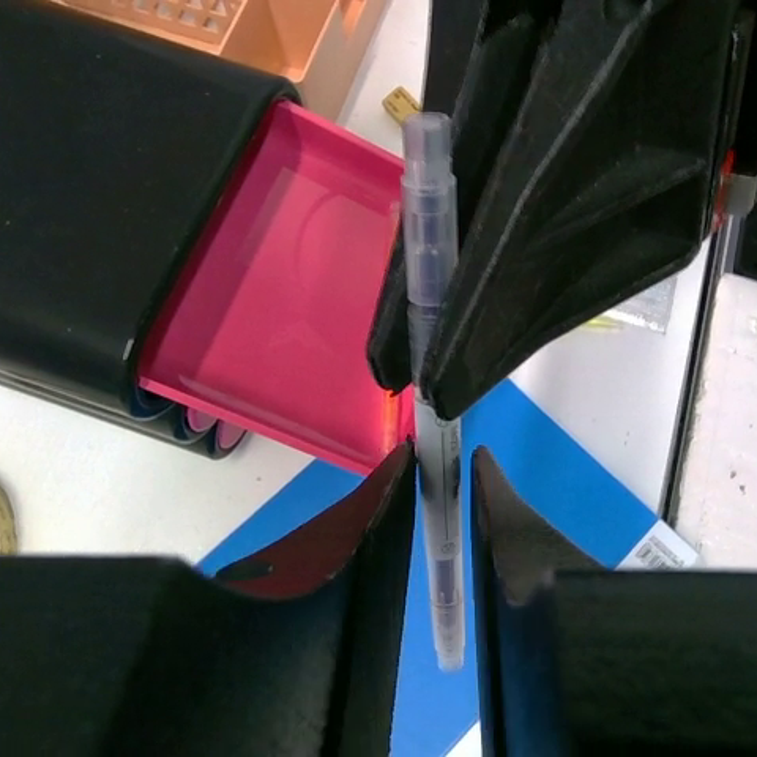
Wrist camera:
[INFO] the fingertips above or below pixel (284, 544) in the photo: above
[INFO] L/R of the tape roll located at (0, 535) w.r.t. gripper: left
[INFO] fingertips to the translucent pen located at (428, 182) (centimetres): 7
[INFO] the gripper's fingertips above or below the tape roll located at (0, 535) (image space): above
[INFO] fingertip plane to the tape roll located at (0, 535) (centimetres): 9
